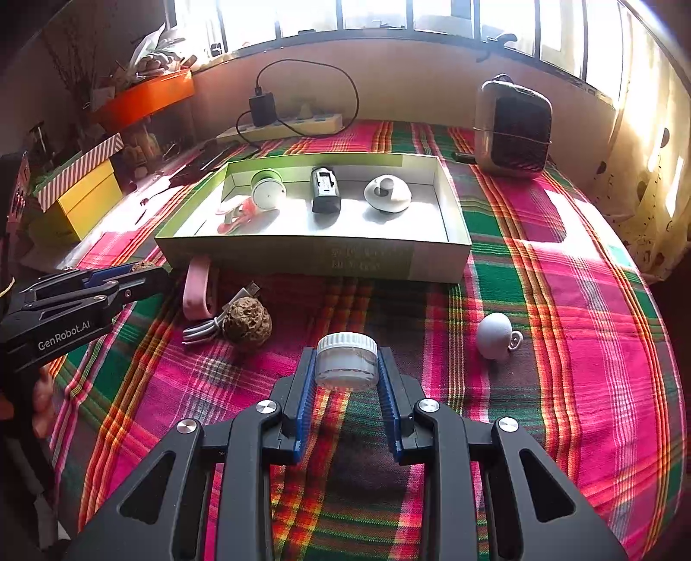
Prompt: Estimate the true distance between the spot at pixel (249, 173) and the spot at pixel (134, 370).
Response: 9.6 inches

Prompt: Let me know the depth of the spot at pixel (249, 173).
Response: 11.1 inches

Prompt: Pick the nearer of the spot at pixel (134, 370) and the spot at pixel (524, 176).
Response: the spot at pixel (134, 370)

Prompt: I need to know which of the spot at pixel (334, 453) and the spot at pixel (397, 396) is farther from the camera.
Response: the spot at pixel (334, 453)

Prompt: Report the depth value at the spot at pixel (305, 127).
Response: 16.3 inches

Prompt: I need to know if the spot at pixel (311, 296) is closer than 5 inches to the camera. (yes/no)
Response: no

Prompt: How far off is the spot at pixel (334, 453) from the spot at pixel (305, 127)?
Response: 19.1 inches

